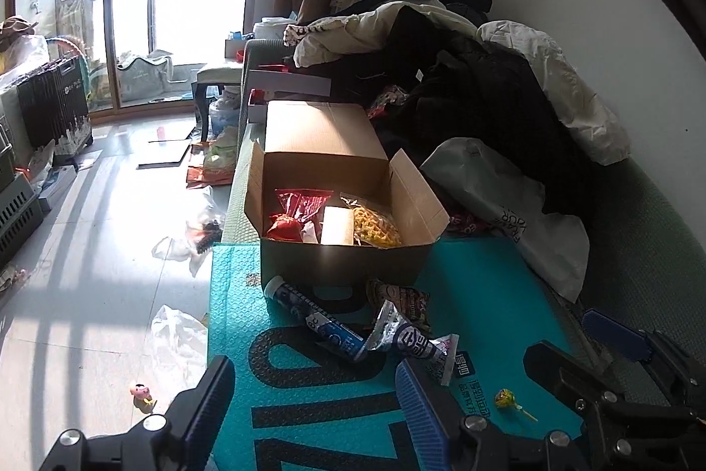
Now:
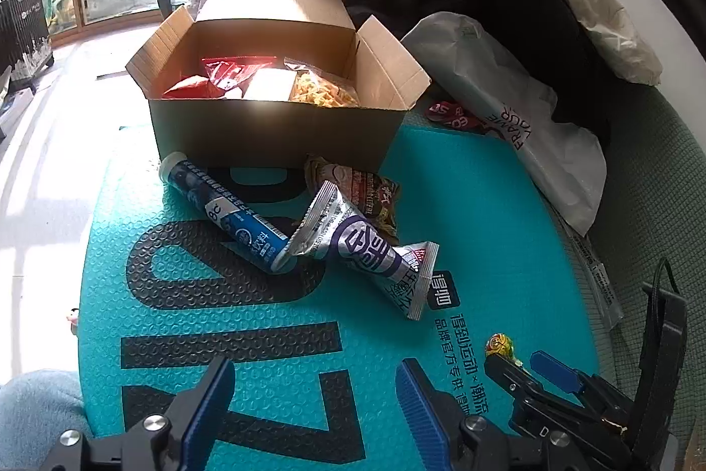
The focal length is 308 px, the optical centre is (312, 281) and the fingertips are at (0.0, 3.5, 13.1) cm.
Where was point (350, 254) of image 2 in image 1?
[405, 347]
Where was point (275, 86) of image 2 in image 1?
[339, 223]
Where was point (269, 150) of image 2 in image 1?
[342, 275]
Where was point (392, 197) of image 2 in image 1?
[426, 304]
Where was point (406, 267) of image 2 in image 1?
[439, 353]
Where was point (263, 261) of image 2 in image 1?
[348, 355]
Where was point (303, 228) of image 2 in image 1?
[374, 333]
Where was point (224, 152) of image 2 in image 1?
[310, 274]
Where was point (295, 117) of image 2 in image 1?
[361, 255]
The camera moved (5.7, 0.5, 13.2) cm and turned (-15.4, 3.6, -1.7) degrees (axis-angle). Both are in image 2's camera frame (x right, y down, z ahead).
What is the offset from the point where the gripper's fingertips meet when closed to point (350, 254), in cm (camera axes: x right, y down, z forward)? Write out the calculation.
Same point in image 1: (405, 347)
Lens distortion: too large to triangulate
Estimated depth ≈ 22.2 cm
Right of the camera = (x - centre x) × depth / focal length = (350 - 312) × 22.2 / 308 = 2.7 cm
Down from the camera = (y - centre y) × depth / focal length = (254 - 281) × 22.2 / 308 = -1.9 cm
From the fingertips = (right, down, depth) - fingertips = (2.7, -1.9, 22.2) - (0.0, 3.5, 13.1) = (2.7, -5.4, 9.1) cm
Between the fingers? no
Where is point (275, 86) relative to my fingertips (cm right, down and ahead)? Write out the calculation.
Same point in image 1: (339, 223)
Lens distortion: too large to triangulate
Estimated depth ≈ 26.3 cm
Right of the camera ≈ -3.8 cm
Down from the camera ≈ -19.6 cm
From the fingertips = (right, down, depth) - fingertips = (-3.8, -19.6, 26.3) - (0.0, 3.5, 13.1) = (-3.8, -23.1, 13.2) cm
Between the fingers? no
